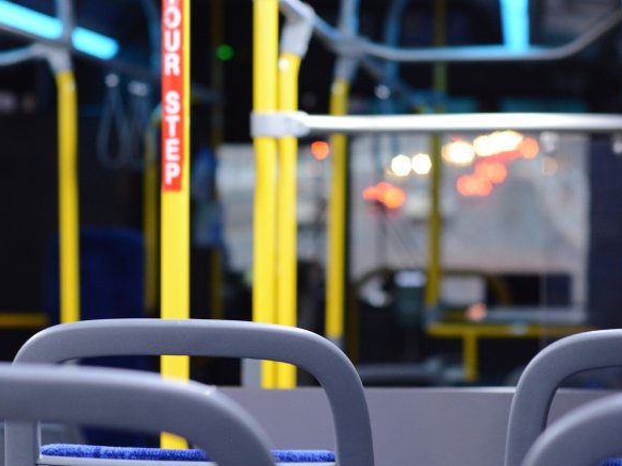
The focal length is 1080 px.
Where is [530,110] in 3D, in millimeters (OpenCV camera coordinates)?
(980, -548, 4815)

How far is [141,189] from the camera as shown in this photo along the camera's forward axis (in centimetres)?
470

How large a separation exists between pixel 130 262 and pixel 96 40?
90cm

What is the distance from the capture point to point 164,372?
4.99ft

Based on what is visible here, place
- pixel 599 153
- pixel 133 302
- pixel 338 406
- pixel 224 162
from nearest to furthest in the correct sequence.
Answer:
pixel 338 406 < pixel 599 153 < pixel 133 302 < pixel 224 162

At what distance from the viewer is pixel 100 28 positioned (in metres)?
3.63

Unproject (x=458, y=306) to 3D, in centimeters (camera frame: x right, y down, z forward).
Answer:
(68, 34, 497)

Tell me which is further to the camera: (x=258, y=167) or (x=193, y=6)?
(x=193, y=6)

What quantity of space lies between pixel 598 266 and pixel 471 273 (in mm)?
1505

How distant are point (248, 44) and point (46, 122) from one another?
958mm

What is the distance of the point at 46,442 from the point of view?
107 inches

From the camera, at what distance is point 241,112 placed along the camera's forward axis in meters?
4.79

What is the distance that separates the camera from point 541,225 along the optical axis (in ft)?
15.0

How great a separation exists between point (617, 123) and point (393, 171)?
2.90 m

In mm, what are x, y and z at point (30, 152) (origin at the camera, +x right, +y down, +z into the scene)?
(-1197, -343, 4582)

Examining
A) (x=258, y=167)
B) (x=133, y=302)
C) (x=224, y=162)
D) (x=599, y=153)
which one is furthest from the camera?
(x=224, y=162)

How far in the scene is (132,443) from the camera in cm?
388

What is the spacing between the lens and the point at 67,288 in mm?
2722

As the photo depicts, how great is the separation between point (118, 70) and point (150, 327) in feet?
10.0

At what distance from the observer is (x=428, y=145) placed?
187 inches

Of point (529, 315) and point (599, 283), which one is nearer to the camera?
point (599, 283)

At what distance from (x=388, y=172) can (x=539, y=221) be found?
70 centimetres

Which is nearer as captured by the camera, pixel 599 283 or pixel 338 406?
pixel 338 406
